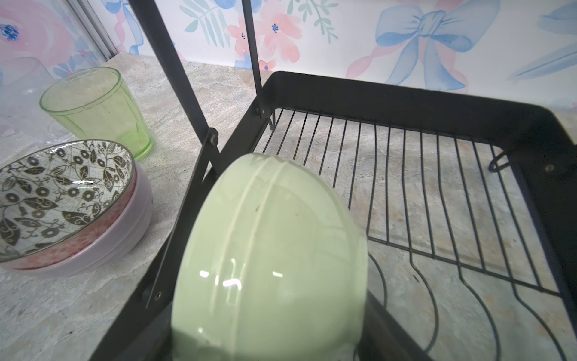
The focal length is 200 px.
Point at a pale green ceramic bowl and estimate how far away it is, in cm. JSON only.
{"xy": [237, 297], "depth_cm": 6.3}
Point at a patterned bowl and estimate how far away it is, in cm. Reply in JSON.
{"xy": [67, 189], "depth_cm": 20.4}
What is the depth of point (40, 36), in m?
0.414
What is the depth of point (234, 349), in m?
0.062
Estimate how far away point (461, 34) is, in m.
0.291
